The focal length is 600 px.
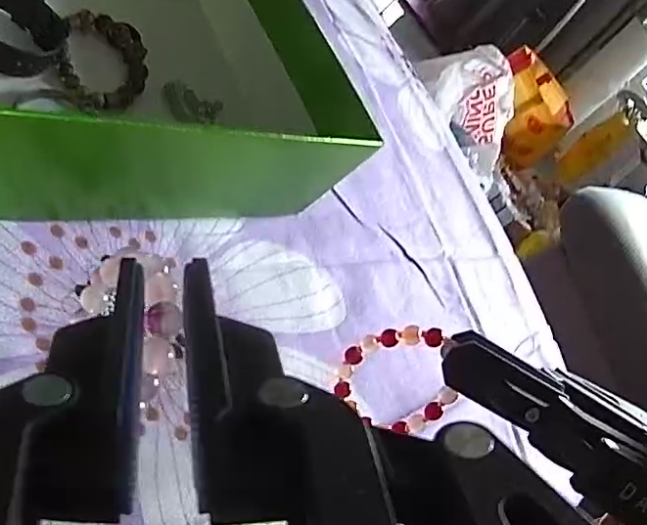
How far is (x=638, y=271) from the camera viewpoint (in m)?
1.010

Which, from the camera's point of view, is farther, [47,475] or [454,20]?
[454,20]

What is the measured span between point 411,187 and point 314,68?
171mm

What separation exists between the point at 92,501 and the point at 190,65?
324mm

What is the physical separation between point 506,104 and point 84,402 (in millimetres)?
1326

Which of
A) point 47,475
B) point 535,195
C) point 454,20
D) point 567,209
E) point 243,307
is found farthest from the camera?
point 454,20

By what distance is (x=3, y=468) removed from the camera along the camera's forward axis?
0.208 feet

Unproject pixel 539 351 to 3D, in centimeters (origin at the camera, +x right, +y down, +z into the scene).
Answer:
(19.3, 8.5, 50.7)

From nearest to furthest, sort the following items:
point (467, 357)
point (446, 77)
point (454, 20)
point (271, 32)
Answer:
point (467, 357)
point (271, 32)
point (446, 77)
point (454, 20)

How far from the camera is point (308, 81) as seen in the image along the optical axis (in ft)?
1.107

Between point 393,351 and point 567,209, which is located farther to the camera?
point 567,209

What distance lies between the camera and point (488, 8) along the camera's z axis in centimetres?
225.1

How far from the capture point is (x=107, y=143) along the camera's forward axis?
19.6 centimetres

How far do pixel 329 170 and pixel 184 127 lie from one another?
113 millimetres

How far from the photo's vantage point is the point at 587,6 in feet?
6.441

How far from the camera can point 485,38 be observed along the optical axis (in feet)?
7.516

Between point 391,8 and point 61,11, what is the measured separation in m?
2.093

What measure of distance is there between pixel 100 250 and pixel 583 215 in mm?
1031

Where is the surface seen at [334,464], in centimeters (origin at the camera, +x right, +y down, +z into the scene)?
(0.3, 2.6, 7.5)

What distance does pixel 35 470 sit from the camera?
0.226 ft

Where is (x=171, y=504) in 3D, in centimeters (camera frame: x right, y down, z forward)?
(-5.3, 9.8, 22.0)

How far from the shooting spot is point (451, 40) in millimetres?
2320
